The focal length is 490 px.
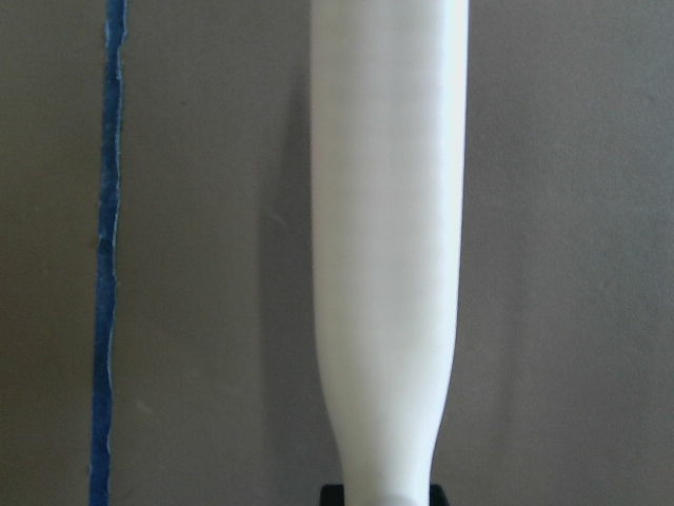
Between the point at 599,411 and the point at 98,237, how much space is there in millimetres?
242

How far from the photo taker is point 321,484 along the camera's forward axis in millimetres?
228

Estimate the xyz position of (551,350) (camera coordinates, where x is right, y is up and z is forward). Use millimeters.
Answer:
(96, -44, 219)

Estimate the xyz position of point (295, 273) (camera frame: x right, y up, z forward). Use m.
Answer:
(-0.020, -0.010, 0.222)

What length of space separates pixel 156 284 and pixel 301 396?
85 millimetres

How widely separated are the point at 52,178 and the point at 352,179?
18.1 centimetres

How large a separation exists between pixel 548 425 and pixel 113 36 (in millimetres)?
263

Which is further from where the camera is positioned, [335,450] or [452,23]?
[335,450]

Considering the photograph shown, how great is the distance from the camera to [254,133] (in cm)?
21.8

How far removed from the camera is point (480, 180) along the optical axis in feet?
0.703

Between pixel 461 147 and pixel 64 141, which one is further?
pixel 64 141

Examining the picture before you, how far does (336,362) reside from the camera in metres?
0.108

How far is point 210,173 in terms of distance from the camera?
0.722 feet

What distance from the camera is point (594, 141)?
0.691 feet

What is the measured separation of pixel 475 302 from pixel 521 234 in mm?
36

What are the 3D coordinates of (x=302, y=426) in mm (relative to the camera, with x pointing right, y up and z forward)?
(-17, -82, 227)

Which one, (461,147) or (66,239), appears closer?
(461,147)

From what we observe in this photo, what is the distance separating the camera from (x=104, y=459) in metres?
0.233

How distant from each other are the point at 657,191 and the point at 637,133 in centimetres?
2.7

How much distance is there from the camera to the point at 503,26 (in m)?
0.209

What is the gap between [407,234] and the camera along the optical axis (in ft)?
0.339
